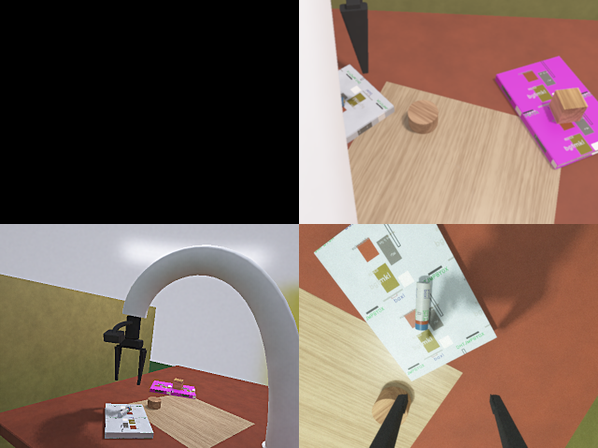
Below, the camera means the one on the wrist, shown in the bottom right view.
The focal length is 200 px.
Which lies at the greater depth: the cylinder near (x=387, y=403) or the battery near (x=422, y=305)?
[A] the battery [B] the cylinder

[B] the cylinder

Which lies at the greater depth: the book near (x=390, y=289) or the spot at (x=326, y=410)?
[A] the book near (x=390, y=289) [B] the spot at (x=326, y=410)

[B] the spot at (x=326, y=410)

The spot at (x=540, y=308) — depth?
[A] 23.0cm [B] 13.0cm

[A] 23.0cm

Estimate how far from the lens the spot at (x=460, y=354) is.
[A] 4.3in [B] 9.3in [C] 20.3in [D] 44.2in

[B] 9.3in

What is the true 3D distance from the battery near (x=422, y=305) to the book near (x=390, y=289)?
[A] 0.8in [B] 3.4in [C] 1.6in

[C] 1.6in

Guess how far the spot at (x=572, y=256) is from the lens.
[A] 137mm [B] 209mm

[B] 209mm

